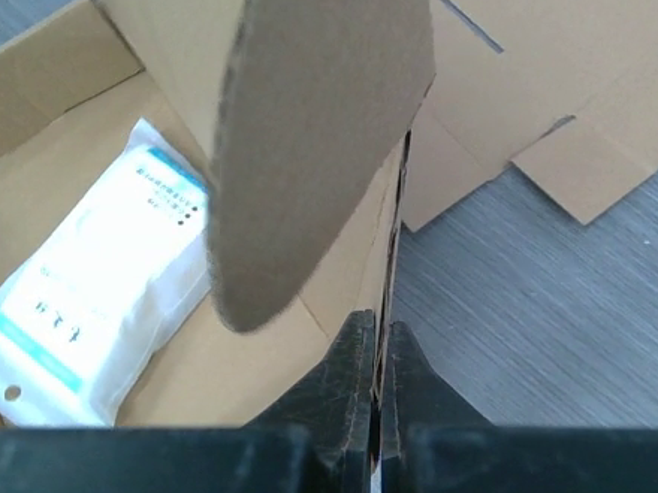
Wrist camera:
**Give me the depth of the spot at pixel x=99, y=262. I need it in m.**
around 0.311m

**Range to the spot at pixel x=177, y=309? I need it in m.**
around 0.333m

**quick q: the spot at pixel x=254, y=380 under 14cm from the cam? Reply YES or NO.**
NO

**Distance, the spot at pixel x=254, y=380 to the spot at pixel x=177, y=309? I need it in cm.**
around 5.8cm

